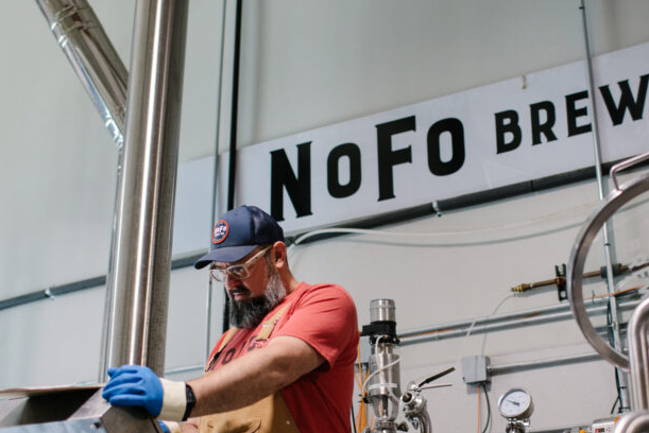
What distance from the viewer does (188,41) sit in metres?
4.94

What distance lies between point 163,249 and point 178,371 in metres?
0.78

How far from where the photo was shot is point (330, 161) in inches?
161

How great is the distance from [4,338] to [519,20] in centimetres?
310

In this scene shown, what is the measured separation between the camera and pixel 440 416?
3.42 metres

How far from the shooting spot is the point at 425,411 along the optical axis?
120 inches

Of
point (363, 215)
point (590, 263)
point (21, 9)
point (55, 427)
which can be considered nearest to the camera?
point (55, 427)

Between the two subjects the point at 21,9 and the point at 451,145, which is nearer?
the point at 451,145

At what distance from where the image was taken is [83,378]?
14.7 feet

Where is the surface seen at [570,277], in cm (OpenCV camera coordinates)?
(53, 13, 194)

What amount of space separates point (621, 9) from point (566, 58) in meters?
0.29

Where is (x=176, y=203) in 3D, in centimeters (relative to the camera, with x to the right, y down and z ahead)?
(-72, -6, 453)

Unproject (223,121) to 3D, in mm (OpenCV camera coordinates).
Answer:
(-496, -469, 4588)

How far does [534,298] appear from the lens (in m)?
3.38

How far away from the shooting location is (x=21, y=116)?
214 inches

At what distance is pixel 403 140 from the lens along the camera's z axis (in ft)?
12.8

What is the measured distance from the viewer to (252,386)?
5.90ft

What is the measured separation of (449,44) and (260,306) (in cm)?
212

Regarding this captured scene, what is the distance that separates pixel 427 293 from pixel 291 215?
803mm

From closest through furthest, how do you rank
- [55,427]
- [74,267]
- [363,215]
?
[55,427], [363,215], [74,267]

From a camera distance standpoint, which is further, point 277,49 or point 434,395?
point 277,49

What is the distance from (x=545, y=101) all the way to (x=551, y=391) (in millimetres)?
1146
